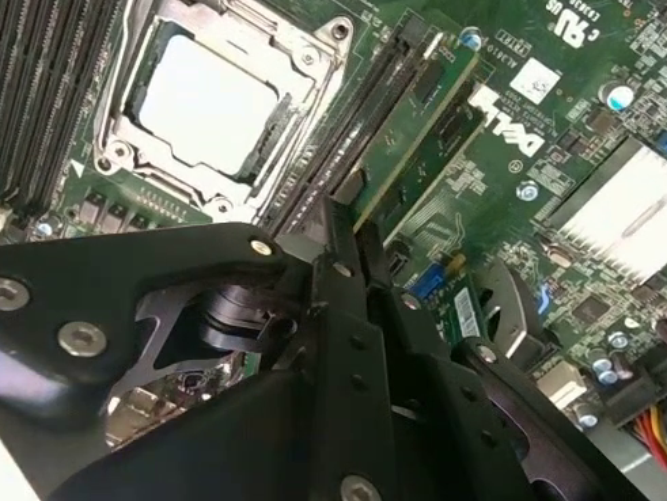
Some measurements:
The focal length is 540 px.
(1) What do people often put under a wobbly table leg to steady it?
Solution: A folded piece of paper or cardboard
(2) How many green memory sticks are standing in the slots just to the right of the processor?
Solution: There are two green memory sticks in those slots.
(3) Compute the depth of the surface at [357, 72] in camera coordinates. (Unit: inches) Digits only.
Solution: 7.6
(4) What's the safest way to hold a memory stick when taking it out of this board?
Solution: Release the end clips, then lift it straight up by its edges without touching the gold contacts.
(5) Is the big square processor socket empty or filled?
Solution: Filled, with a chip in place
